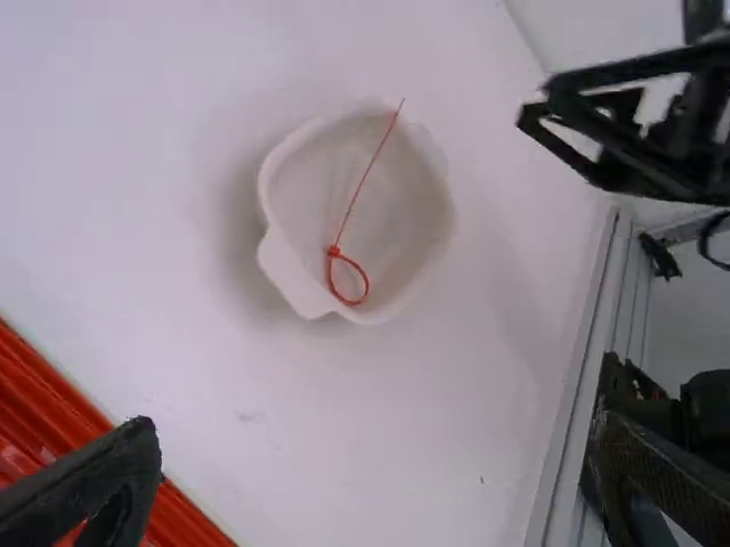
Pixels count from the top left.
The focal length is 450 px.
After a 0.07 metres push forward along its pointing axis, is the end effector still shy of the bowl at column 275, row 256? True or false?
true
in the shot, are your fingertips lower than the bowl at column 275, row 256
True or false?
true
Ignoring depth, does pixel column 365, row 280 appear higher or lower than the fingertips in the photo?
higher
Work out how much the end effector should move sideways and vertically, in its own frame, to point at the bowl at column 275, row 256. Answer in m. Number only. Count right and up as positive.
[-0.059, -0.033]
